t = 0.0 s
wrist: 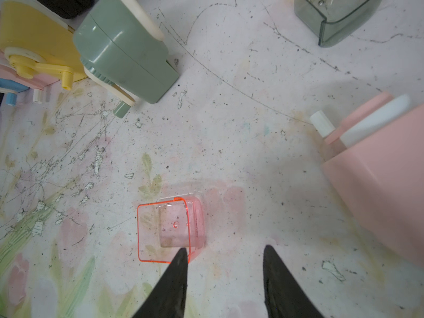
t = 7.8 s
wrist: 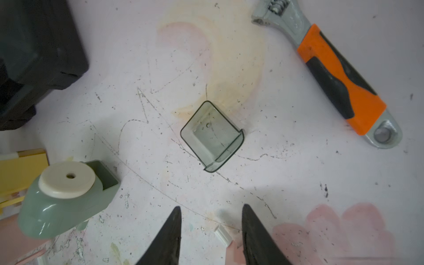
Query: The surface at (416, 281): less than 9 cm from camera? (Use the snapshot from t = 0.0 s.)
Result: No
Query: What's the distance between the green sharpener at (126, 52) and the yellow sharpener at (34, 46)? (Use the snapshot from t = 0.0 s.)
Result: The distance from the green sharpener at (126, 52) to the yellow sharpener at (34, 46) is 15.8 cm.
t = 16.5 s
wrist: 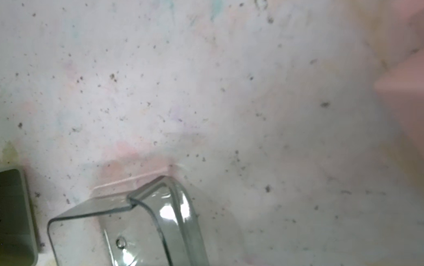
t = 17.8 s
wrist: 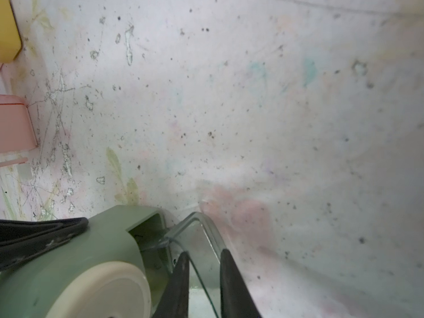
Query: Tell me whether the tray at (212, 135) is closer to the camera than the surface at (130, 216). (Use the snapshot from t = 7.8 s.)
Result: Yes
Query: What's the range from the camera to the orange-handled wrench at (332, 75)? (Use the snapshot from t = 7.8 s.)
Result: Seen from the camera, the orange-handled wrench at (332, 75) lies at a depth of 13.3 cm.
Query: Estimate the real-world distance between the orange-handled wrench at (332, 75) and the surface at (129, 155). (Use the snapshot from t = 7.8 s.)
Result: The vector from the orange-handled wrench at (332, 75) to the surface at (129, 155) has a length of 26.1 cm.
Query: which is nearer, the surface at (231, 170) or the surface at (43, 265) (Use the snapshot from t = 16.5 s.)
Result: Comparing how far the surface at (231, 170) and the surface at (43, 265) are from the camera, the nearer is the surface at (231, 170).
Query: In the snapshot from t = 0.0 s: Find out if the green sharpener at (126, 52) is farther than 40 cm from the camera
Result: No
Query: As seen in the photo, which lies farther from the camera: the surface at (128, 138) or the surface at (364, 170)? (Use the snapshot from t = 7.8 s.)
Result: Comparing the surface at (364, 170) and the surface at (128, 138), the more distant object is the surface at (128, 138).
